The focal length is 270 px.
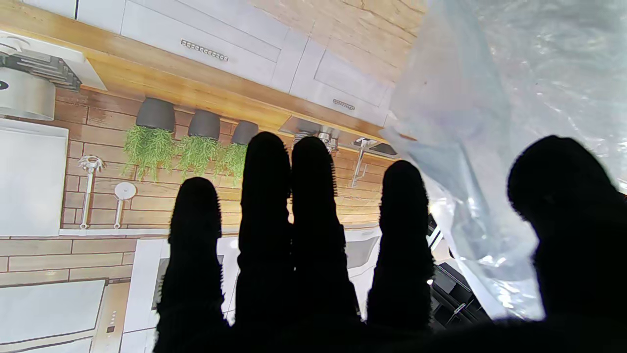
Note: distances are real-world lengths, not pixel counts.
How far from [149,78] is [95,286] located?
1.278 feet

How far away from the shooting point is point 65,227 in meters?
0.437

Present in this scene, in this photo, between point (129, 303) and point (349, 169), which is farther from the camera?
point (349, 169)

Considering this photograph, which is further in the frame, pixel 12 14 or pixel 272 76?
pixel 272 76

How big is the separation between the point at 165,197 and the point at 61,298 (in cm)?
24.1

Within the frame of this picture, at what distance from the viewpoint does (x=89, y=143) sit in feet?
1.386

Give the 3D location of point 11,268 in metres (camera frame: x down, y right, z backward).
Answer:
(0.147, -0.477, -0.412)

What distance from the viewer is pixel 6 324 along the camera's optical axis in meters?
0.428

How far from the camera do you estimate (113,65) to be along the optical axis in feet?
1.325

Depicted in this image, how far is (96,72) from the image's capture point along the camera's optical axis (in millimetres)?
396

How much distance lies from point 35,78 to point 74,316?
41.3 cm

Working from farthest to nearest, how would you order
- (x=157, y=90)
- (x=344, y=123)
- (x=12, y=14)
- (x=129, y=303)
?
(x=344, y=123) → (x=129, y=303) → (x=157, y=90) → (x=12, y=14)

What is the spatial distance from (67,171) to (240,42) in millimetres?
354

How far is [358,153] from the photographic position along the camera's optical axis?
32.81 inches

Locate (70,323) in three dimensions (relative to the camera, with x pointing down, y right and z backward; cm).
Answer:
(27.1, -44.4, -48.1)

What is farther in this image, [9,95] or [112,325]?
[112,325]

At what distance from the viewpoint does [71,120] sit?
0.400m

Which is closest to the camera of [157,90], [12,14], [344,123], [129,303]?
[12,14]

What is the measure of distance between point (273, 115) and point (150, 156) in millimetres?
253

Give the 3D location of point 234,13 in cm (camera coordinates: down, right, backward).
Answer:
(-27.8, -13.5, -45.8)

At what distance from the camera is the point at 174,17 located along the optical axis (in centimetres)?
41.4

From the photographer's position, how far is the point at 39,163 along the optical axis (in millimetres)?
396

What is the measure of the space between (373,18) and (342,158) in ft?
1.882
